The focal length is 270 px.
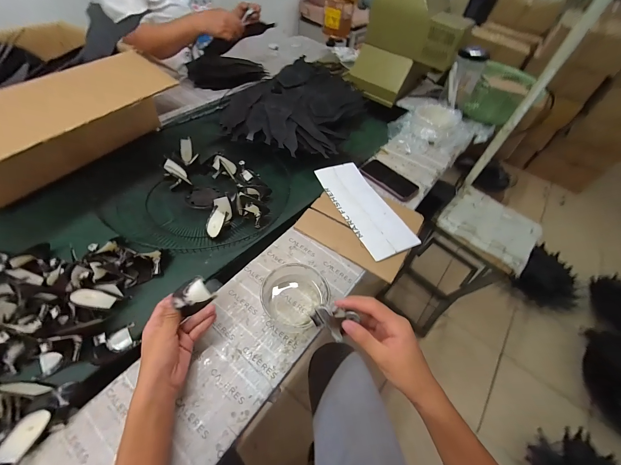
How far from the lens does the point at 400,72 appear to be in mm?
1011

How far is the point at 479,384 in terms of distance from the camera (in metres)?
1.246

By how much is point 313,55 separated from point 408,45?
472mm

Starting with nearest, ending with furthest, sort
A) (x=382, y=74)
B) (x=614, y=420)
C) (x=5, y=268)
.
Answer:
(x=5, y=268) < (x=382, y=74) < (x=614, y=420)

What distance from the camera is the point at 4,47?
2.020 feet

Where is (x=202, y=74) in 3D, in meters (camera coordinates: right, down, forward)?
(-0.411, -0.600, 1.004)

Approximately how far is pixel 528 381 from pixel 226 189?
156.5cm

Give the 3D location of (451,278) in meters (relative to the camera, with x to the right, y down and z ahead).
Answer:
(0.829, 0.272, 1.557)

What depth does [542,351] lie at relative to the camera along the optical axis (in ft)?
4.364

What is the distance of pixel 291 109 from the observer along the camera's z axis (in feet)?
2.692

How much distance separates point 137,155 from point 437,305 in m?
1.463

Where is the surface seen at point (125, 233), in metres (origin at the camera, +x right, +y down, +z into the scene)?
(-0.392, 0.001, 0.563)

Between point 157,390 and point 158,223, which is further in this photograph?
point 158,223

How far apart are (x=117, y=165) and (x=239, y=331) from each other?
0.680m

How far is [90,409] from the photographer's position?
0.383 meters

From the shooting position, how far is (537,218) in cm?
201.8

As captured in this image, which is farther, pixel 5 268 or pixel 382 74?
pixel 382 74

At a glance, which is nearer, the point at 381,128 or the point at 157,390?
the point at 157,390

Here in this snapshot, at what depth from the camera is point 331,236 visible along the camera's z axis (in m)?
0.608

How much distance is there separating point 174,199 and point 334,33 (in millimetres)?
1052

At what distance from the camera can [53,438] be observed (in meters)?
0.360

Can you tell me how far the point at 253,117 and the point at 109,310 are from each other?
594mm

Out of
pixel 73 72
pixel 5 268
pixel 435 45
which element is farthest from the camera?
pixel 435 45
